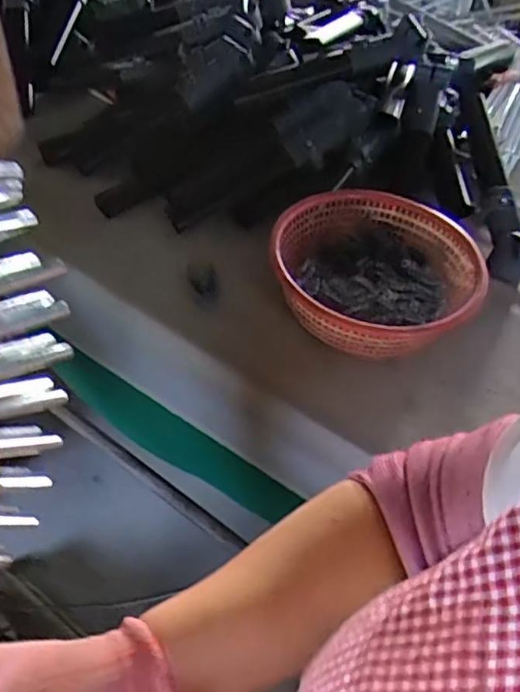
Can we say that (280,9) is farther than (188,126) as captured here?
Yes

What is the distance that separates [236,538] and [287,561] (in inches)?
38.45

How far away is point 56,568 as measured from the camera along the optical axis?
1.397m

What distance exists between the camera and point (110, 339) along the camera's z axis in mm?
977

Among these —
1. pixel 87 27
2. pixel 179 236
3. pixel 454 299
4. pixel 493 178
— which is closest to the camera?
pixel 454 299

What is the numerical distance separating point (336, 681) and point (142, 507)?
46.30 inches

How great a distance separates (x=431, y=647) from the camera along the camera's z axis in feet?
0.714

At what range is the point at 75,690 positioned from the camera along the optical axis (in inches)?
11.03

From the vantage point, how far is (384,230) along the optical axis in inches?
38.74

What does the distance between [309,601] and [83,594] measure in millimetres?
1240

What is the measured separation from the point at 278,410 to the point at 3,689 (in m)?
0.563

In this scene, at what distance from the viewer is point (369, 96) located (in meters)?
1.124

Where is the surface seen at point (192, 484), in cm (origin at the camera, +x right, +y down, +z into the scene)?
(-14.3, 29.4, 127.7)

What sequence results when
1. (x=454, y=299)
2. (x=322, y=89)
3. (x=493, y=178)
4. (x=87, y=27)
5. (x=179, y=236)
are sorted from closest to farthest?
(x=454, y=299) < (x=179, y=236) < (x=322, y=89) < (x=493, y=178) < (x=87, y=27)

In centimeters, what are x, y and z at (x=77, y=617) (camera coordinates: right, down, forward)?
(-38.5, 57.6, 125.5)

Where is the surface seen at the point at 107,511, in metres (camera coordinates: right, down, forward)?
(-0.363, 0.394, 1.422)

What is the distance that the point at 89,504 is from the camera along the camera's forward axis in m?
1.435

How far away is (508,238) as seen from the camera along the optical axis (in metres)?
0.990

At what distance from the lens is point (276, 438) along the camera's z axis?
84.0 centimetres

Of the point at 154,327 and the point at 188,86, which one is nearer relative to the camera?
the point at 154,327

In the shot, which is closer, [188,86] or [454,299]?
[454,299]

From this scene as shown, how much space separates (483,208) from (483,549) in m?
0.907

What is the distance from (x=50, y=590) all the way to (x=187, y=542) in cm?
36.6
